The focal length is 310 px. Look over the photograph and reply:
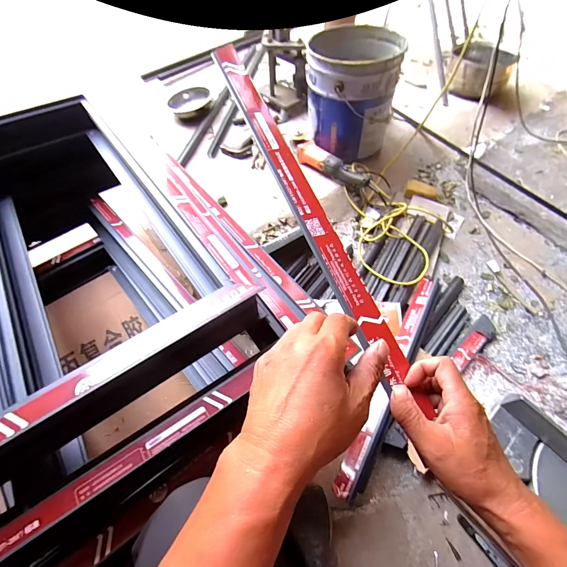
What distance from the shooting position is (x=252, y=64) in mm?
1511

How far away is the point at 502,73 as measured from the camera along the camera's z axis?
1274 mm

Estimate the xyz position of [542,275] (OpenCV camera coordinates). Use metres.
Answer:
(0.793, -0.023, 0.957)

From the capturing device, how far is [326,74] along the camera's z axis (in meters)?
0.882

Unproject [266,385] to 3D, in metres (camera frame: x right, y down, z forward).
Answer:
(-0.013, 0.081, 0.250)

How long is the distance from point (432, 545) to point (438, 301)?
0.550m

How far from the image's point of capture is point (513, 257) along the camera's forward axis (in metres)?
0.995

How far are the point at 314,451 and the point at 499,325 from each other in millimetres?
880

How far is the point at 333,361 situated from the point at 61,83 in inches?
75.02

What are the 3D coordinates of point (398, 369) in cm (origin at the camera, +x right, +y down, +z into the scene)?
(13.0, 9.7, 35.0)

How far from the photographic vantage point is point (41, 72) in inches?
59.39

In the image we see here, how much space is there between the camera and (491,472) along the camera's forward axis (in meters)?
0.268

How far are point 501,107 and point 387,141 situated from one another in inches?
22.90

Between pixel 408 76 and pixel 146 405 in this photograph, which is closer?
pixel 146 405

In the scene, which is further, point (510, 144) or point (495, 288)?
point (510, 144)

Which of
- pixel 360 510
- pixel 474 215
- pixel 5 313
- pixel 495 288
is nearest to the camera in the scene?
pixel 5 313

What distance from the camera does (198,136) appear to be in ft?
3.954

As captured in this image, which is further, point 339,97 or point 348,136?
point 348,136

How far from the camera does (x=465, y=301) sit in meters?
0.912

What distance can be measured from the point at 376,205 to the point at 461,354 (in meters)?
0.538

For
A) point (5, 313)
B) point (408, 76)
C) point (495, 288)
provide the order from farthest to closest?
1. point (408, 76)
2. point (495, 288)
3. point (5, 313)

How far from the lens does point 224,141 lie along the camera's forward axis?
46.43 inches

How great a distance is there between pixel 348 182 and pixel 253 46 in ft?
3.619
